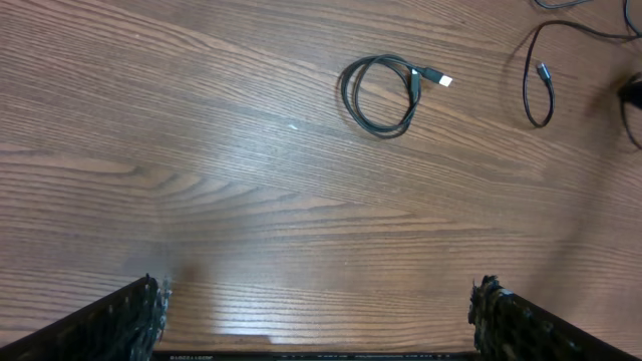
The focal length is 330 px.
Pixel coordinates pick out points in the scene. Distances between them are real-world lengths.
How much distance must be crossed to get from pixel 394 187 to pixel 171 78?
312 mm

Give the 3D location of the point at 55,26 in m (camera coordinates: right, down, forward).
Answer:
(-0.266, -0.155, 0.323)

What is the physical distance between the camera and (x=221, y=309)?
1.281 ft

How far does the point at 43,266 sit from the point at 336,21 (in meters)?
0.431

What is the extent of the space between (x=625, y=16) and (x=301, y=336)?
0.790 metres

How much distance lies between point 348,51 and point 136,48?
0.247m

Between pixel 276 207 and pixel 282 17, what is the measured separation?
0.232 meters

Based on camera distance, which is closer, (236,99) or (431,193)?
(236,99)

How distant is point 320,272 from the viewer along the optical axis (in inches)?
16.90

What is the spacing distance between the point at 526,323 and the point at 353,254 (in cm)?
37.6

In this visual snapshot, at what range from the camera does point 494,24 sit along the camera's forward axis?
0.499 meters

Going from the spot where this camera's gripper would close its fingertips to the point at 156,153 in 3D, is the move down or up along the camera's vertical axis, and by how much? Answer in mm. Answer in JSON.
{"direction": "up", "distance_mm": 64}

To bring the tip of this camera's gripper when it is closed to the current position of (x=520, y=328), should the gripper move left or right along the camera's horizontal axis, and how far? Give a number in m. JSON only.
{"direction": "right", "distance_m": 0.048}

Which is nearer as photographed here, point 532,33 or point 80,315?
point 80,315

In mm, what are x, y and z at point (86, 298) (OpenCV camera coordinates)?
(-251, 125, 344)

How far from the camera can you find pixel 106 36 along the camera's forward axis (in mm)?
337

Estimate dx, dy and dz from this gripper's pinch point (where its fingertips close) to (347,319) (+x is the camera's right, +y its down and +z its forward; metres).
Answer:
(0.036, 0.156, 0.351)

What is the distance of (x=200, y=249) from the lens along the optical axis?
0.379 metres

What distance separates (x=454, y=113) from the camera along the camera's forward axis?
1.588 ft

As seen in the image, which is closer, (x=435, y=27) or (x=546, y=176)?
(x=435, y=27)

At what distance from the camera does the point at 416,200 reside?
0.471 meters

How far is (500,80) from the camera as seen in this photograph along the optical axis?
509 mm

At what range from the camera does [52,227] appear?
0.331 metres

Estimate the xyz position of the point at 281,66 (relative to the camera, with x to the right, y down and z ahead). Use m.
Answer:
(-0.050, -0.140, 0.398)

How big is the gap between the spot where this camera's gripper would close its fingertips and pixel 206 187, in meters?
0.313

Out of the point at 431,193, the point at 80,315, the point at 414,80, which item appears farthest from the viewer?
the point at 431,193

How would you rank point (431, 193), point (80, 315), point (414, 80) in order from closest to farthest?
point (80, 315) → point (414, 80) → point (431, 193)
